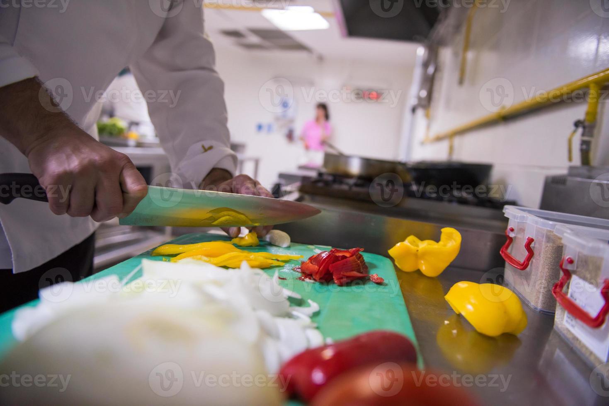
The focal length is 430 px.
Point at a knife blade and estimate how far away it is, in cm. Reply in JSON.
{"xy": [213, 210], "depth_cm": 46.9}
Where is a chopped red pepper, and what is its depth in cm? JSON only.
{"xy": [336, 266], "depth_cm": 40.9}
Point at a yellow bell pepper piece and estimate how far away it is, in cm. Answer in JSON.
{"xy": [239, 259], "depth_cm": 42.6}
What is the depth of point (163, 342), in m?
0.251
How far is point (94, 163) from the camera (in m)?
0.369
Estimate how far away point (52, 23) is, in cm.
46.4
